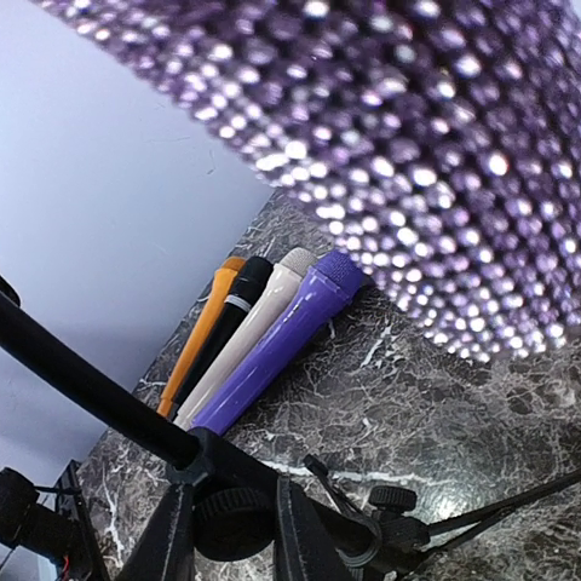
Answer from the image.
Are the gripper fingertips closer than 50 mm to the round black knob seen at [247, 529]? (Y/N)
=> Y
